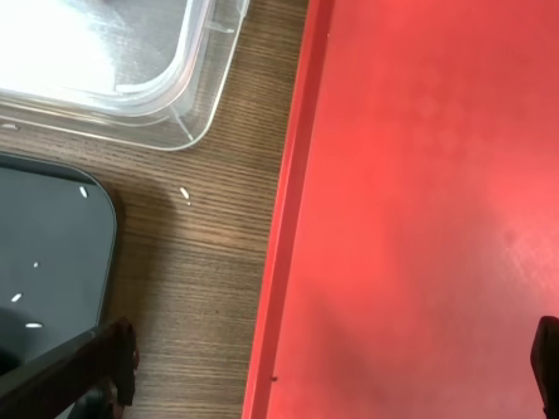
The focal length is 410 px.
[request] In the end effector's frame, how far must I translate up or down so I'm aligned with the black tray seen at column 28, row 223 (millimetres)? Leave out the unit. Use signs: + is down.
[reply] 29
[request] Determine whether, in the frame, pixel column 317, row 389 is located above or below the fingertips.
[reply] below
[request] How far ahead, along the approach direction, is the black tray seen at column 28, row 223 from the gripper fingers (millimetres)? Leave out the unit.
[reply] 102
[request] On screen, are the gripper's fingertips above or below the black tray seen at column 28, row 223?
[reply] below
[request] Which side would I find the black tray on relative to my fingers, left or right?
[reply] left
